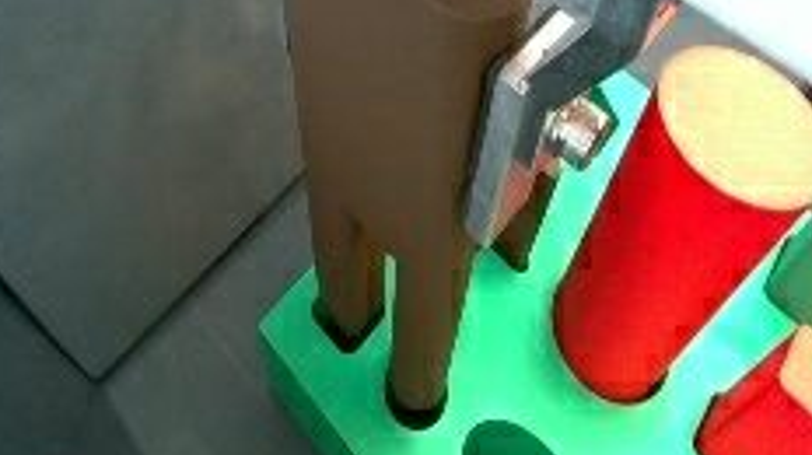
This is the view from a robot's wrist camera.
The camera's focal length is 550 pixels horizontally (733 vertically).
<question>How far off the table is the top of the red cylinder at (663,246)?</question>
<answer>The top of the red cylinder at (663,246) is 14.7 centimetres above the table.</answer>
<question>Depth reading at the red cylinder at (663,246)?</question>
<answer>Measured from the camera, the red cylinder at (663,246) is 17.2 centimetres away.</answer>
